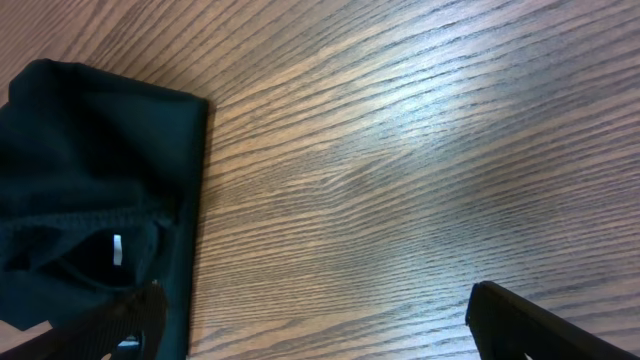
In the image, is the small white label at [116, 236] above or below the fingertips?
above
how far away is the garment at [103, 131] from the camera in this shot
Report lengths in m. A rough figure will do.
0.23
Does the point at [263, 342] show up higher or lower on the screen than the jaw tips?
lower
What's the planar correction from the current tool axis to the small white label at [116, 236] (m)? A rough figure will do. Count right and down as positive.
-0.17, 0.08
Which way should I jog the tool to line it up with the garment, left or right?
left
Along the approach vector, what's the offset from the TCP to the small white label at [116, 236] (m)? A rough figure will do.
0.15
